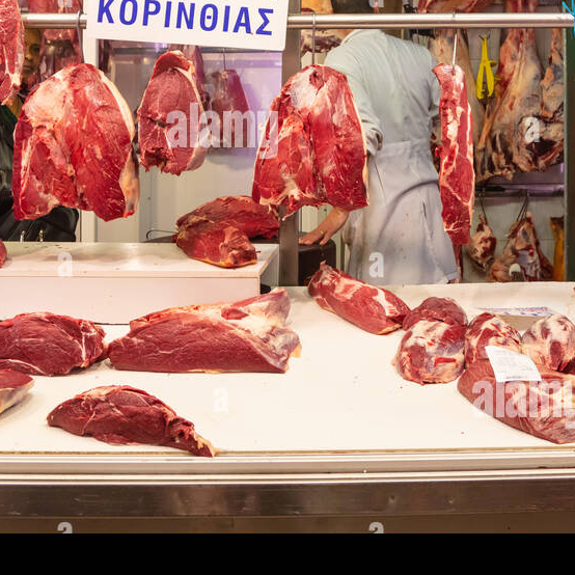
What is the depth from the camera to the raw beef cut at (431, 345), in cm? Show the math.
Opposite edges: (431, 296), (431, 383)
Actual size parallel to the image plane ≈ 30.9 cm
Size in pixels = 383 - 296 = 87 px
Focal length ≈ 880 px
Depth = focal length * actual size / size in pixels = 880 * 30.9 / 87 = 312.6 cm
